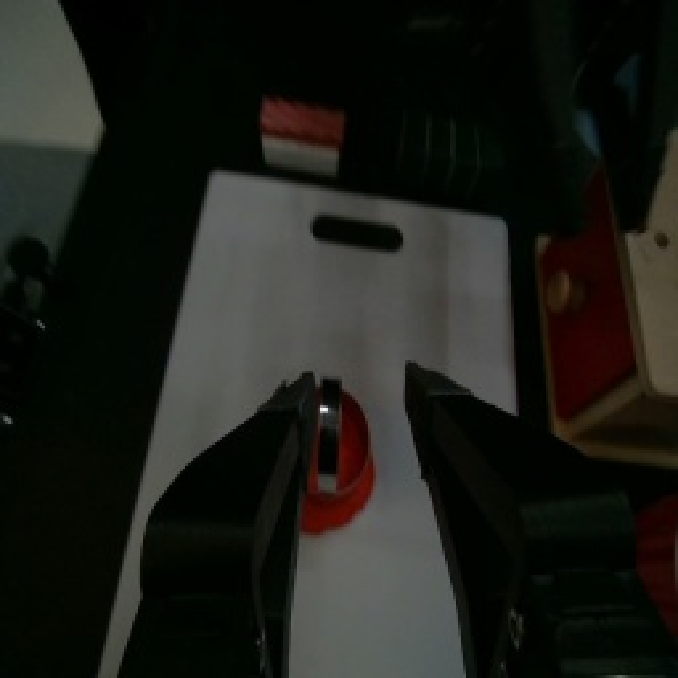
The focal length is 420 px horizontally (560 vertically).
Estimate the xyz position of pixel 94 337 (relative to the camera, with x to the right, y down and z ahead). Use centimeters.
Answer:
(-16.7, -0.1, 28.4)

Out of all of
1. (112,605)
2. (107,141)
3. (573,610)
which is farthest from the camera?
(107,141)

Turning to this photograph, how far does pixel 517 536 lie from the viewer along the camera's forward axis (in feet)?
0.238

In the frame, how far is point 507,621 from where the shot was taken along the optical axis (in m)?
0.079

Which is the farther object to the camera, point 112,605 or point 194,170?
point 194,170

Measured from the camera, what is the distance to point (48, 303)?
0.942 feet

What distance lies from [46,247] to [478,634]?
13.07 inches

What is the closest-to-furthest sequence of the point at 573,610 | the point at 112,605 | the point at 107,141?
1. the point at 573,610
2. the point at 112,605
3. the point at 107,141

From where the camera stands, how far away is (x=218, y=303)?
0.301 m

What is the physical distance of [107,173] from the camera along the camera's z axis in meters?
0.320

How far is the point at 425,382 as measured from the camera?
0.125 m

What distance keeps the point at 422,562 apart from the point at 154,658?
233 mm

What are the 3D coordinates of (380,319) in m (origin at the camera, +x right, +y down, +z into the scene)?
(0.033, -0.011, 0.311)

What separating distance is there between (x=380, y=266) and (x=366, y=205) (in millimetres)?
44

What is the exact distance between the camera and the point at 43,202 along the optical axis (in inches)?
12.12

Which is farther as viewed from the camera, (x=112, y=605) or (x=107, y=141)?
(x=107, y=141)

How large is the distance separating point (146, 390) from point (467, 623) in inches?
9.50

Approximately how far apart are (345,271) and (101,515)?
20.5 cm

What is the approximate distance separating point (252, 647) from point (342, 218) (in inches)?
11.34

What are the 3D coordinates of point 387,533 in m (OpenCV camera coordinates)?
(0.034, 0.095, 0.271)

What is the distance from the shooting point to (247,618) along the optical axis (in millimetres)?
68

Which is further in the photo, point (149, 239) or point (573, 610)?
point (149, 239)

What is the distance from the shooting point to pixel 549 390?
313 millimetres
